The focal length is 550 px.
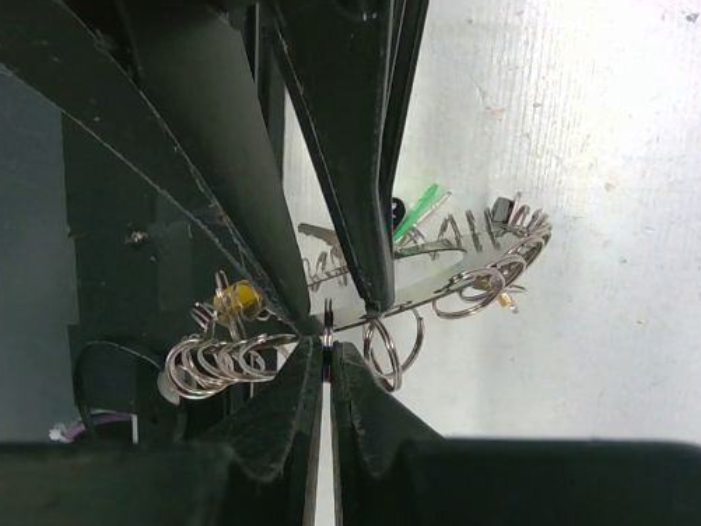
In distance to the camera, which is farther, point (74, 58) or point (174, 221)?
point (174, 221)

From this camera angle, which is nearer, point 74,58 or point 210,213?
point 74,58

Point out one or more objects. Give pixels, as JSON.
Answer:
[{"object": "keyring", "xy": [389, 346]}, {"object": "yellow key", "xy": [237, 294]}]

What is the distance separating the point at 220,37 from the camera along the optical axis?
11.7 centimetres

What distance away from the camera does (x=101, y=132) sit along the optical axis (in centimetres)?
9.3

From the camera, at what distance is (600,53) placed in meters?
0.306

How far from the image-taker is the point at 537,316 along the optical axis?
1.099ft

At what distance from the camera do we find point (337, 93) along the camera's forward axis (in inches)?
3.51

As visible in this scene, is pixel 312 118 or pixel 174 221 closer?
pixel 312 118

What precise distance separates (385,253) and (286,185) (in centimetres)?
24.1

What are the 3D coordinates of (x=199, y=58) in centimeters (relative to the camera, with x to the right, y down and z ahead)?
(-2.8, -3.8, 10.4)

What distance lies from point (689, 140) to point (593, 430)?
17.7 cm

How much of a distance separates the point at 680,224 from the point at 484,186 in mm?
110

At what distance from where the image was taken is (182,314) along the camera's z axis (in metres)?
0.379

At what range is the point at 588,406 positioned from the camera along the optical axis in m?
0.338

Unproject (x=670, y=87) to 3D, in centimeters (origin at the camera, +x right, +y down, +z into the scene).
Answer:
(17.3, -9.5, 30.3)

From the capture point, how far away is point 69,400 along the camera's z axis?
0.410 metres

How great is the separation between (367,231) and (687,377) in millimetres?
297
